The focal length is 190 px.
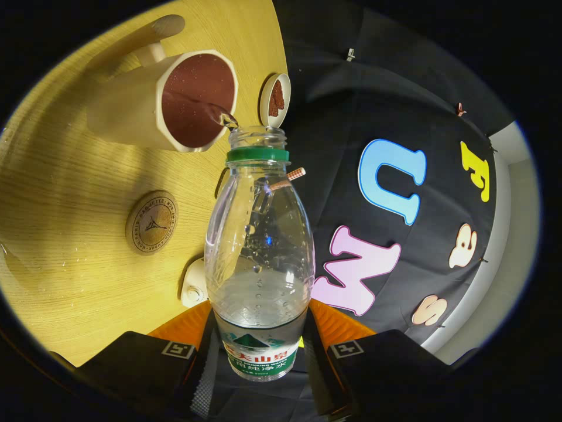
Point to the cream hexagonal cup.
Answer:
[135, 108]

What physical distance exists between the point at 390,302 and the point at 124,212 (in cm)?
87.5

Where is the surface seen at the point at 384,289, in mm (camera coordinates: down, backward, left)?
(339, -606, -408)

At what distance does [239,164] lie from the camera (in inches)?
3.61

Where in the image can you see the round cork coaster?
[151, 222]

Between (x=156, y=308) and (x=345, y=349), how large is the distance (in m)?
0.320

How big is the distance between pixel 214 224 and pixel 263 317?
6.2 centimetres

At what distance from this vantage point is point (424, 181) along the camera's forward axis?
589mm

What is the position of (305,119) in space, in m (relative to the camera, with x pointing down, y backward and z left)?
(-0.397, -0.646, -0.101)

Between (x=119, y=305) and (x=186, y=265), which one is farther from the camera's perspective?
(x=186, y=265)

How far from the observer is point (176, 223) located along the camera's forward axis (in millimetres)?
256

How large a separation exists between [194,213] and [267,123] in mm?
317

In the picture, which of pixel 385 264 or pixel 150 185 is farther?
pixel 385 264

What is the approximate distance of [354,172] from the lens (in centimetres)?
61.5

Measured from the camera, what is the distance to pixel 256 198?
9.0cm

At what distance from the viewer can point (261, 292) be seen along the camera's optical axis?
0.284 feet

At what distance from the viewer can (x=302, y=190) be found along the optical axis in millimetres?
633

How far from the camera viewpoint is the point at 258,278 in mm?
87

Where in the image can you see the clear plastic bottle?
(258, 258)

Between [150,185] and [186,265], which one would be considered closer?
[150,185]
